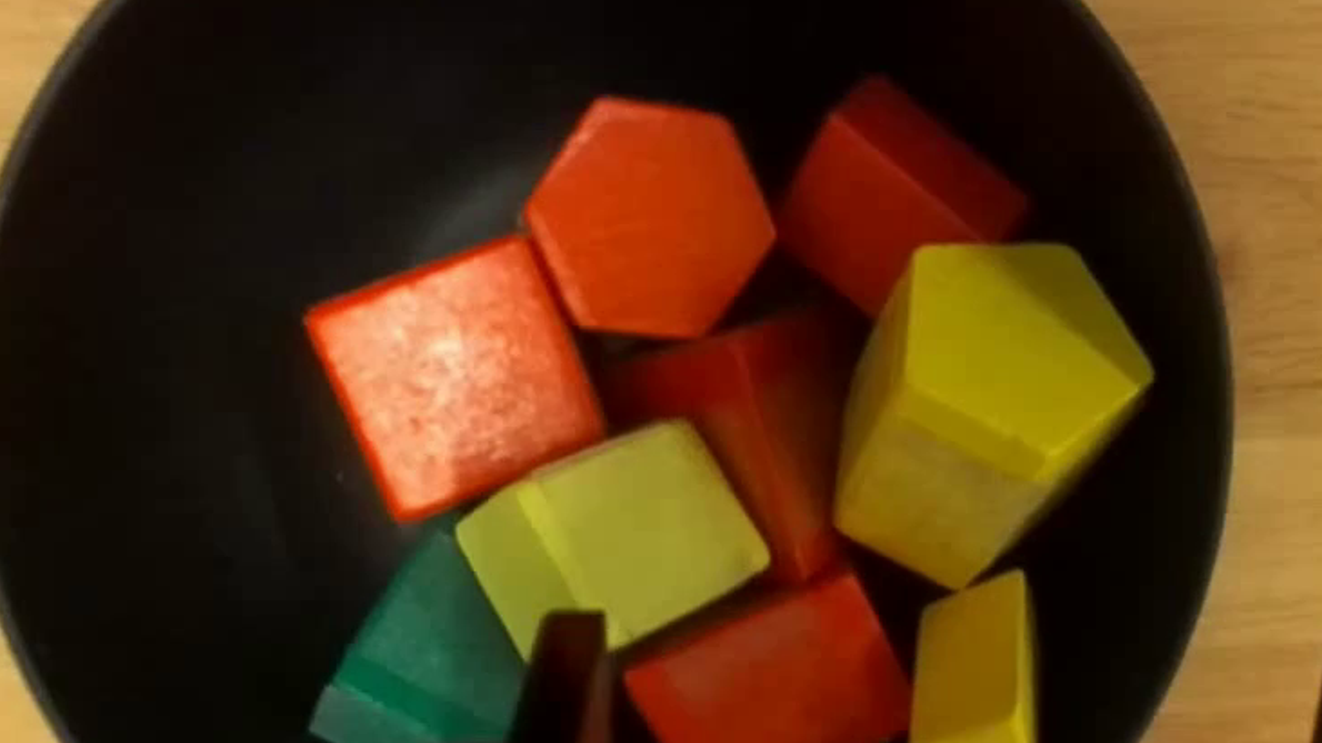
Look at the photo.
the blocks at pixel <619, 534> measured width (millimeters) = 29
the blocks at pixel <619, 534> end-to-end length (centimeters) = 4.1
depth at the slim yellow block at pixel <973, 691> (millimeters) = 200
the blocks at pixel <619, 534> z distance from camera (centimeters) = 19.8
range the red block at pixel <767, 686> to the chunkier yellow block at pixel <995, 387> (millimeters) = 61
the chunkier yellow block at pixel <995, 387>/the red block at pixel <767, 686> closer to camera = chunkier yellow block
